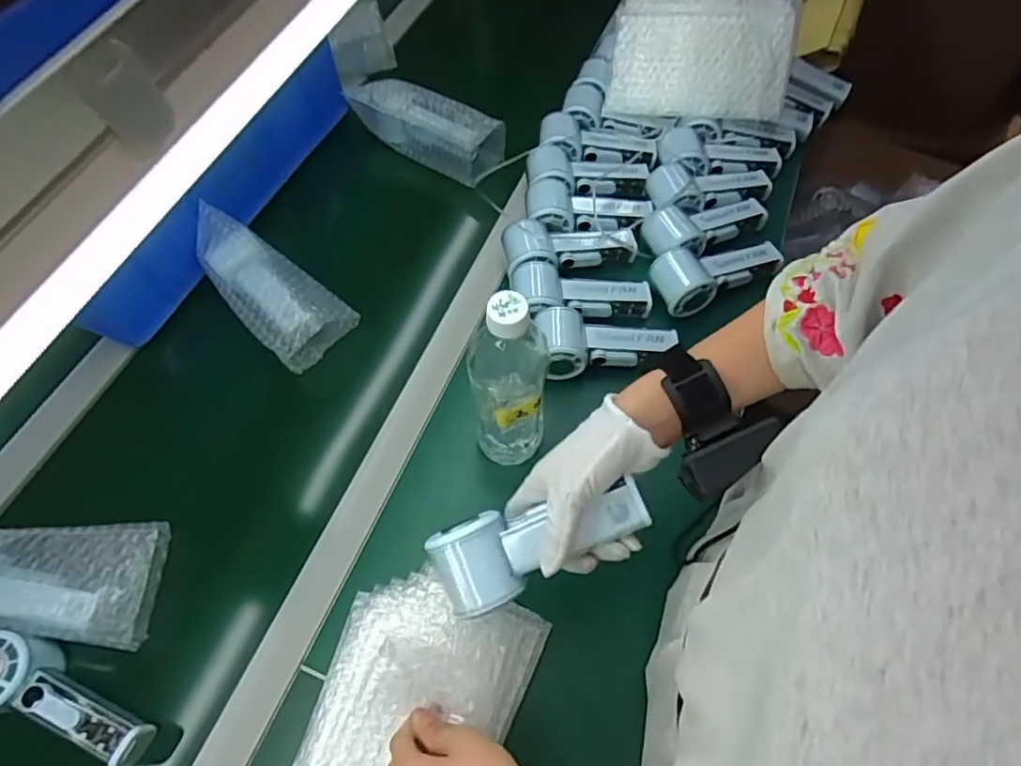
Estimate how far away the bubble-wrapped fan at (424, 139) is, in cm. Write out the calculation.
Endpoints: (349, 89), (502, 161)
Real size ≈ 22.7 cm
Size in the image = sqrt((502 - 349)^2 + (161 - 89)^2) = 169 px
Focal length ≈ 580 px
Depth = focal length * real size / size in the image = 580 * 22.7 / 169 = 77.9 cm
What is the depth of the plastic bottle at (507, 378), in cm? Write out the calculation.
Endpoints: (507, 289), (507, 466)
Real size ≈ 14.9 cm
Size in the image = 466 - 289 = 177 px
Depth = focal length * real size / size in the image = 580 * 14.9 / 177 = 48.8 cm
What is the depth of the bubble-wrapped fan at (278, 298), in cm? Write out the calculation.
Endpoints: (199, 202), (353, 329)
Real size ≈ 22.1 cm
Size in the image = sqrt((353 - 199)^2 + (329 - 202)^2) = 200 px
Depth = focal length * real size / size in the image = 580 * 22.1 / 200 = 64.1 cm
